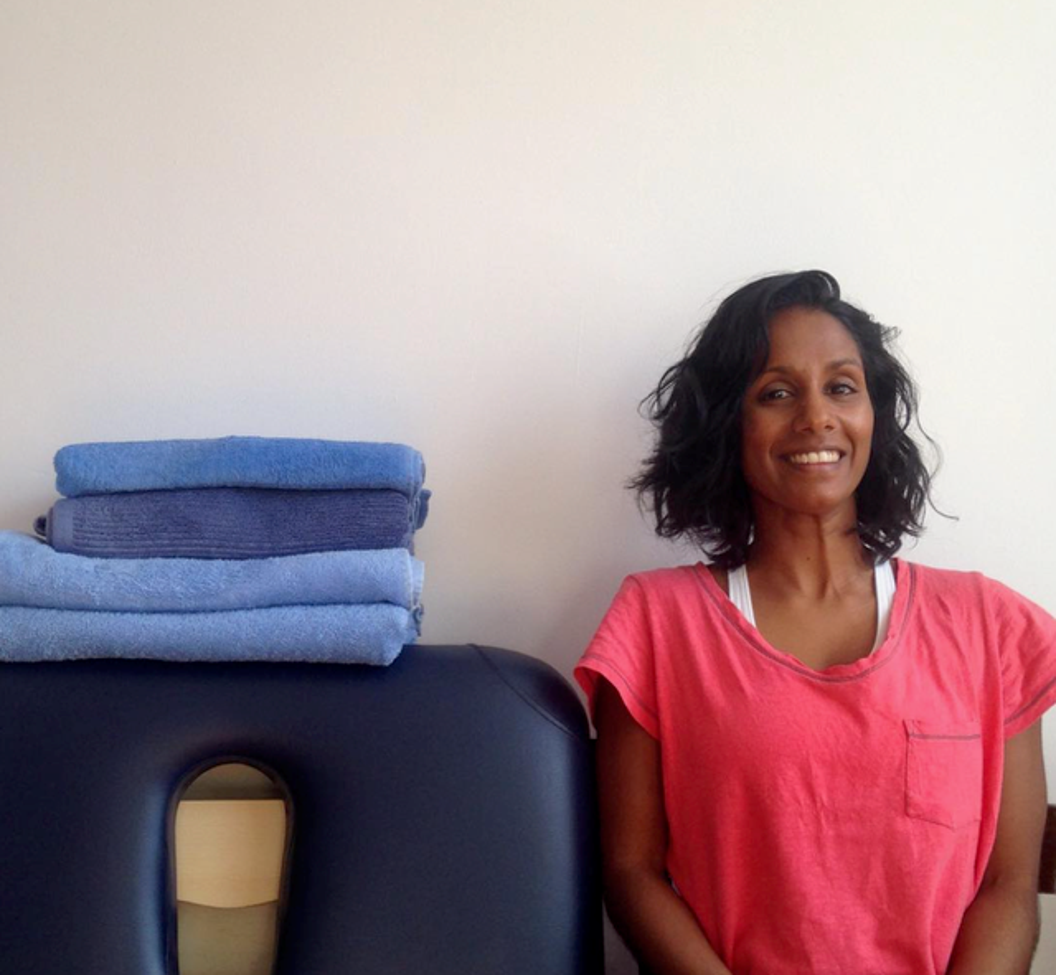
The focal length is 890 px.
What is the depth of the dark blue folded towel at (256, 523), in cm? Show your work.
Edge pixels: (36, 523), (422, 523)
True size ≈ 37.4 cm
Size in the image = 422 - 36 = 386 px
Distance from the camera = focal length * true size / size in the image = 890 * 37.4 / 386 = 86.2 cm
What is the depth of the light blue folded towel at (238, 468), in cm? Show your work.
Edge pixels: (53, 465), (425, 468)
True size ≈ 36.1 cm
Size in the image = sqrt((425 - 53)^2 + (468 - 465)^2) = 372 px
Distance from the camera = focal length * true size / size in the image = 890 * 36.1 / 372 = 86.4 cm
